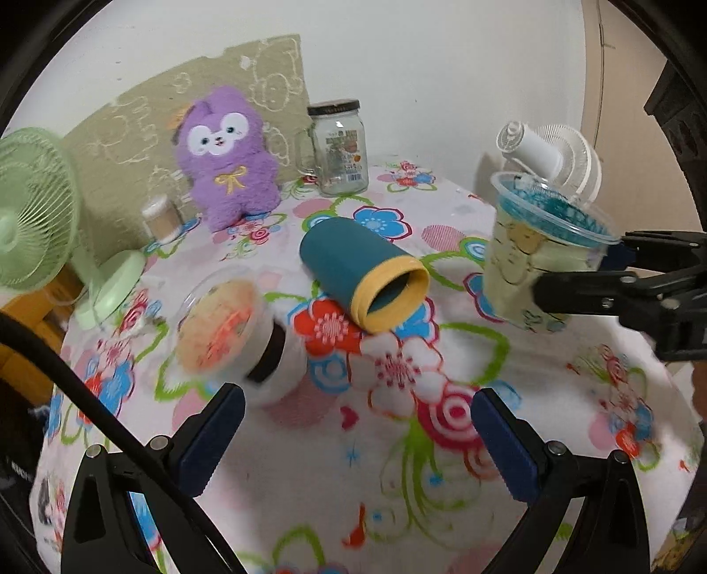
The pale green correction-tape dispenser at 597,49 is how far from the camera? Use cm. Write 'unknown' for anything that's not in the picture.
unknown

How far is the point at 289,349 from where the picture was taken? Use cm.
17.4

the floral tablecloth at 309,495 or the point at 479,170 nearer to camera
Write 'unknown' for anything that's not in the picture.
floral tablecloth at 309,495

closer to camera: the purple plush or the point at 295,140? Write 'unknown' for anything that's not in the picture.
purple plush

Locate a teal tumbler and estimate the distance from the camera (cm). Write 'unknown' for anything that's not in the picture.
363,274, 18.4 centimetres

